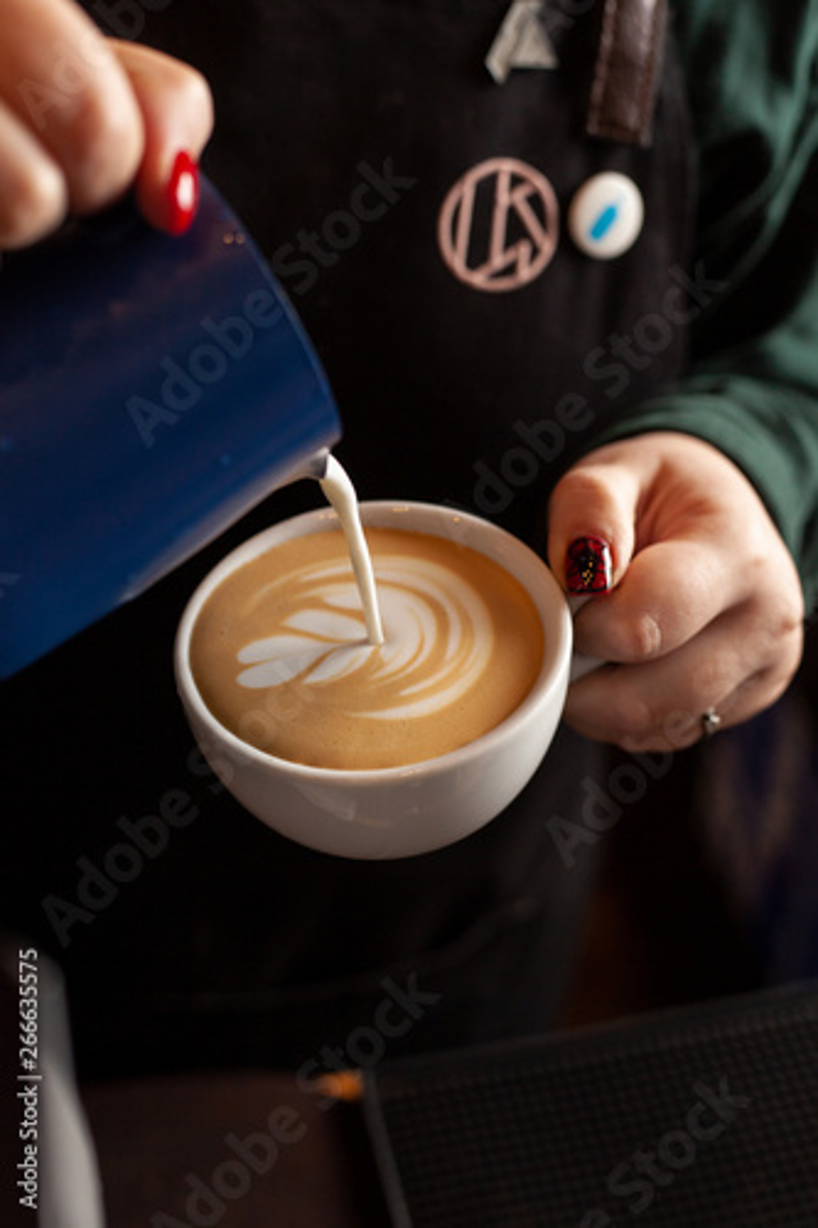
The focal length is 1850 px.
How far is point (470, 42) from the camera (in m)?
0.54
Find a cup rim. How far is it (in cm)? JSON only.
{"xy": [401, 769], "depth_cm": 43.9}
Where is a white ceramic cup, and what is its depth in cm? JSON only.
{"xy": [411, 787], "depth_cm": 43.9}
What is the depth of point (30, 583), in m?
0.40
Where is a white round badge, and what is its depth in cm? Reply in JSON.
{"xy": [605, 214], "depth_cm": 55.8}
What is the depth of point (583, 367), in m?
0.58
